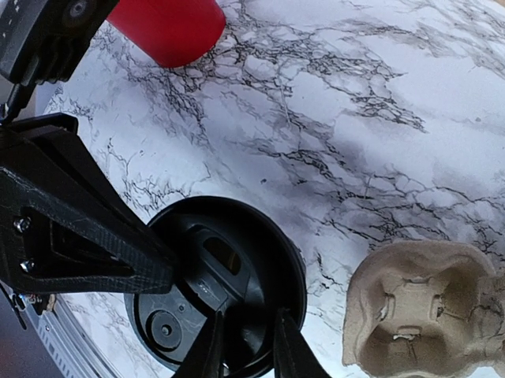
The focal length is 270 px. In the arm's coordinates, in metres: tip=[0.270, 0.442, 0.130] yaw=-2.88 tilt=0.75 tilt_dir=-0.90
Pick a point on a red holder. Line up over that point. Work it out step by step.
Red holder: pixel (176, 31)
Spot straight below the gripper: (249, 324)
Error right in the image: about -0.098 m
Error up in the image: about 0.237 m
Image right, in the arm's axes = (cos(yaw), sin(yaw)) = (cos(-2.88), sin(-2.88)) = (-0.966, -0.259)
Image up, in the arm's axes = (-sin(yaw), cos(yaw)) = (0.259, -0.966)
Move = error right * image right + error up * image up = -0.098 * (-0.966, -0.259) + 0.237 * (0.259, -0.966) = (0.156, -0.204) m
New position = tip + move = (0.270, 0.442) + (0.156, -0.204) = (0.426, 0.238) m
Length of the move = sqrt(0.156^2 + (-0.204)^2) = 0.257 m
Lined up before moving (within 0.02 m)? 0.257 >= 0.02, so no
